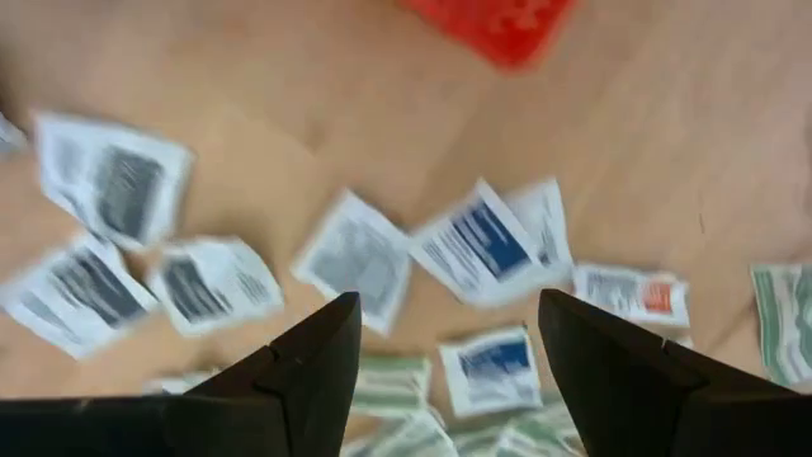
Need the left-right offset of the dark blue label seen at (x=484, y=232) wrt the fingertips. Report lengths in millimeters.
It's 24 mm right.
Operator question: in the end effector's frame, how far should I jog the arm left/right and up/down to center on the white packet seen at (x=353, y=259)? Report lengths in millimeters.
You'd move 36 mm left and 21 mm down.
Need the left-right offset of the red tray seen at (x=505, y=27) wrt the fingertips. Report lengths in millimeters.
It's 18 mm right.
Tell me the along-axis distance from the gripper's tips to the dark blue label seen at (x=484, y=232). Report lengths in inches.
Around 3.2 in forward.
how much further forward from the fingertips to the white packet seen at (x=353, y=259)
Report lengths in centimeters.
That'd be 7.8 cm.
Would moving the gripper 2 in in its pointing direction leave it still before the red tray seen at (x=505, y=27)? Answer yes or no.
no
